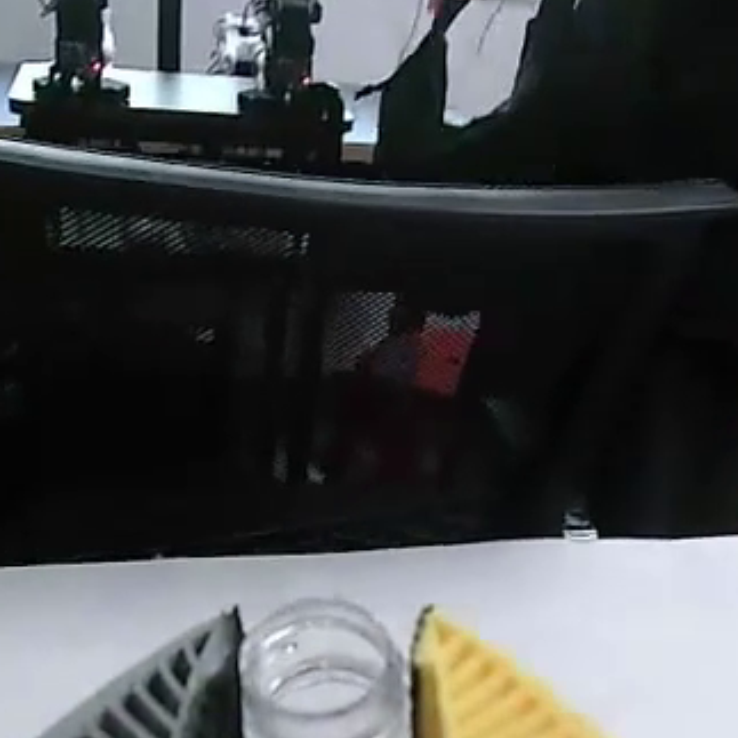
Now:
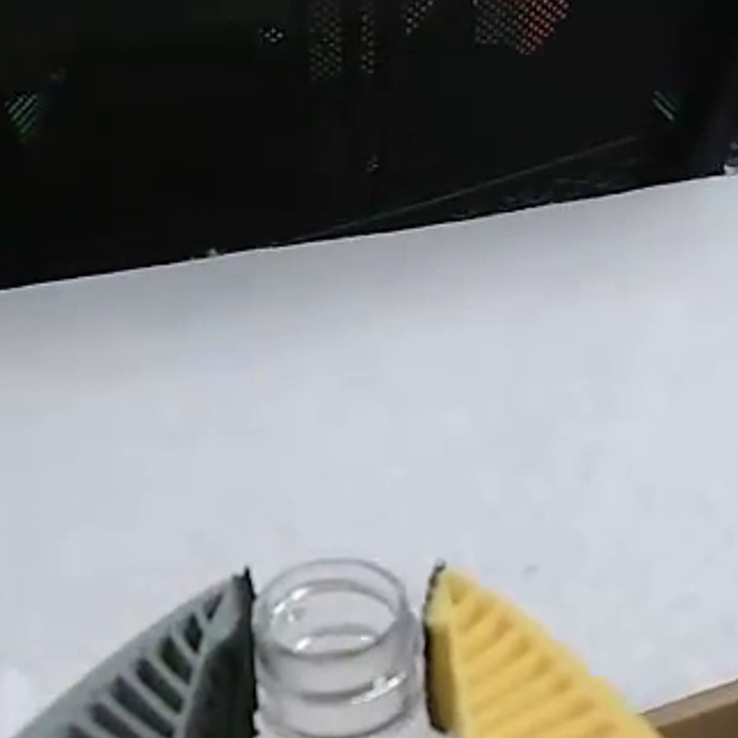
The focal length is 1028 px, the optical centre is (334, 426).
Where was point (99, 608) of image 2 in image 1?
out of view
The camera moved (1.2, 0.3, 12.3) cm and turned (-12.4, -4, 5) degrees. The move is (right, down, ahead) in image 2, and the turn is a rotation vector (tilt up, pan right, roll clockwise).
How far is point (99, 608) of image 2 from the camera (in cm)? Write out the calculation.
Match in image 1: out of view, so can't triangulate
Estimated depth ≈ 32.5 cm
